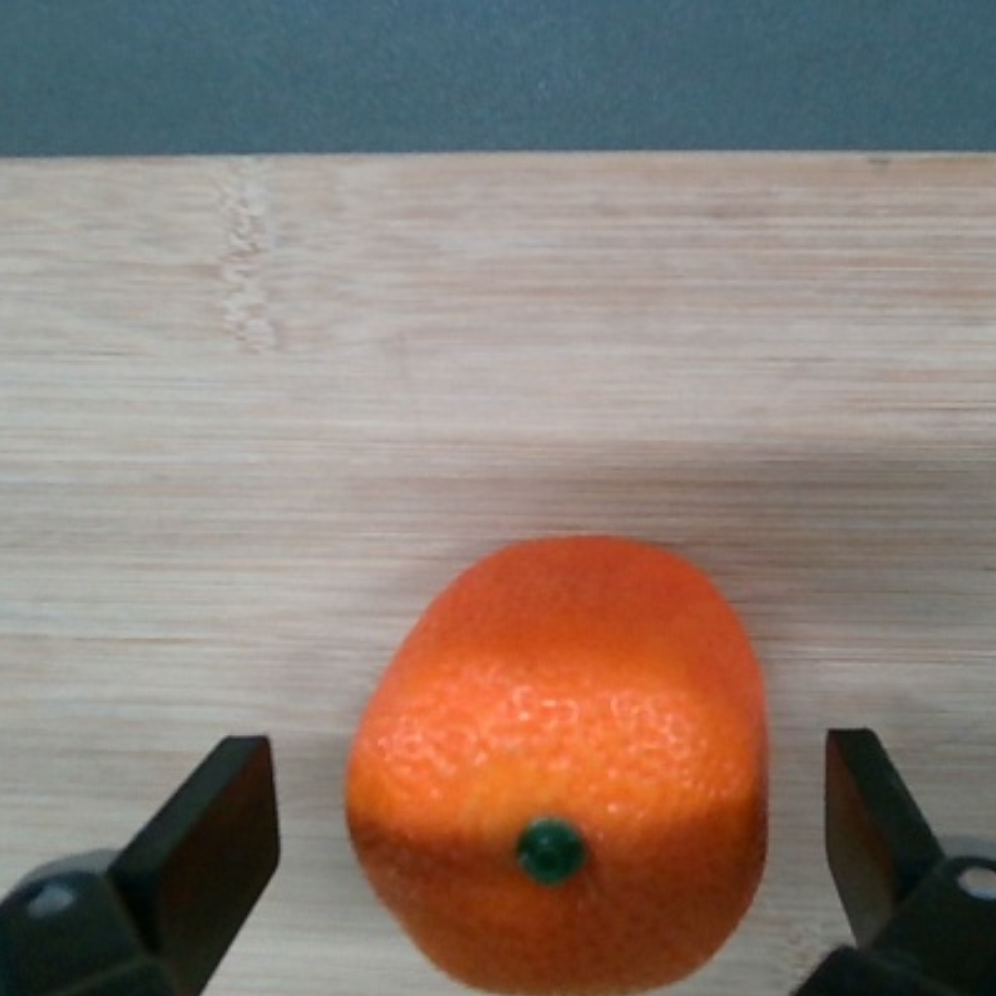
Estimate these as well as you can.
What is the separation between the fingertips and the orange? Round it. ~4 centimeters
